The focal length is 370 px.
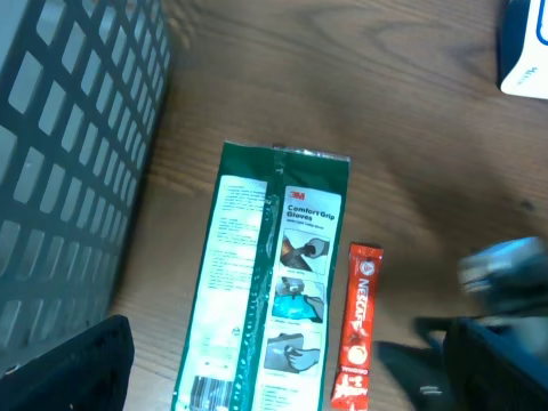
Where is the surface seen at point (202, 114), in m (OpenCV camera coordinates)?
(-0.080, -0.102, 0.418)

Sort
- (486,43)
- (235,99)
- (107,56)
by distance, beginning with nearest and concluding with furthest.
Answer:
(107,56), (235,99), (486,43)

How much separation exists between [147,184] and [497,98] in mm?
418

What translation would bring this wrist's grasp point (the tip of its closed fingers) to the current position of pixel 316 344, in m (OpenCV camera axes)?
(0.038, 0.097, 0.253)

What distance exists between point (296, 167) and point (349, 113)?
3.69 inches

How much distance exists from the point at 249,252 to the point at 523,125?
0.355 m

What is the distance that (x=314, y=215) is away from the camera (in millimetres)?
382

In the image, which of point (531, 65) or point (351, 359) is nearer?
point (351, 359)

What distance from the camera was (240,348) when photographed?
345mm

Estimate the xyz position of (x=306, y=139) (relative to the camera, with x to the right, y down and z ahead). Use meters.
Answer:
(0.037, -0.073, 0.414)

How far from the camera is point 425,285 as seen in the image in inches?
14.86

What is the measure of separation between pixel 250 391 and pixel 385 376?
0.131 meters

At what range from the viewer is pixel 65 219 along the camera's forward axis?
22.2 cm

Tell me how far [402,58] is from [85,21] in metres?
0.364

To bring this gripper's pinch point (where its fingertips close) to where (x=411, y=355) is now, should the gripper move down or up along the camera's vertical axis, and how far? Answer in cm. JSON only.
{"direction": "down", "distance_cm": 6.7}

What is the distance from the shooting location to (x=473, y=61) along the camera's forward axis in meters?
0.447

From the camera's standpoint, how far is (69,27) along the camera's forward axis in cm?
18.6

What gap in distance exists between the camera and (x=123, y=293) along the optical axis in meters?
0.368

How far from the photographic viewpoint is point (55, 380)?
2.74 inches

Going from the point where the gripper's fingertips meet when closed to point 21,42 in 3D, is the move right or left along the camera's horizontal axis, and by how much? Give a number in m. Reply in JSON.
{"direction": "left", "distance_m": 0.105}

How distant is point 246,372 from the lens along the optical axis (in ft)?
1.112

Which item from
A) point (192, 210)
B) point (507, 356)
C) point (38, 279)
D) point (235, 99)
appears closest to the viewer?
point (507, 356)

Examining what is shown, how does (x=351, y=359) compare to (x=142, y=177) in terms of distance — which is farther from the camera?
(x=142, y=177)

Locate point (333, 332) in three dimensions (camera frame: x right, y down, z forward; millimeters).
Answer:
(59, 125, 363)

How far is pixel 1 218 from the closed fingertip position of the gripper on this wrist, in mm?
142

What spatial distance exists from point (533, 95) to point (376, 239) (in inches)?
10.49

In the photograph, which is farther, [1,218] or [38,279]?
[38,279]
